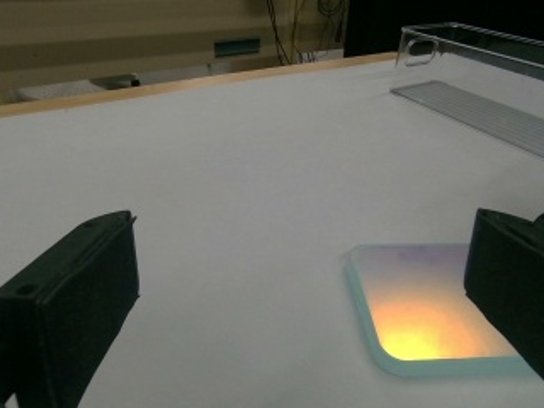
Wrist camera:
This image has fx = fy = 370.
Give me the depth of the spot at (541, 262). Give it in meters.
approximately 0.073 m
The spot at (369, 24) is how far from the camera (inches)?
approximately 55.3 in
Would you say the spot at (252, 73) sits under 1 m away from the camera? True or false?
true
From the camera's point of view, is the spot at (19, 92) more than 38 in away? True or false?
true
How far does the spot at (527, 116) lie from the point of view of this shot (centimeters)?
approximately 35.1 cm
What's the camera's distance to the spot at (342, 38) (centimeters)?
approximately 178.9 cm
